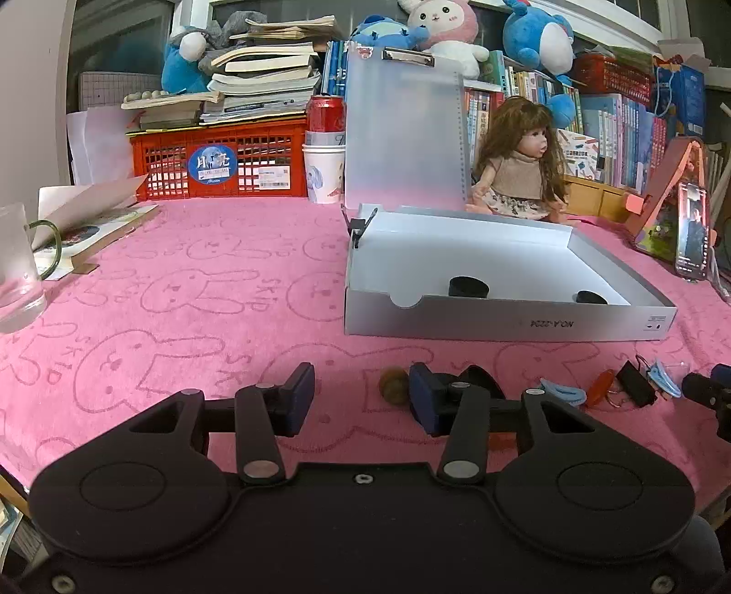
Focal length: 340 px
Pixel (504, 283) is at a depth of 30.7 cm.
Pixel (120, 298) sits 24.7 cm from the camera.
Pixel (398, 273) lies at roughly 31.0 cm from the camera.
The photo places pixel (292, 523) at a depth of 4.6 cm.
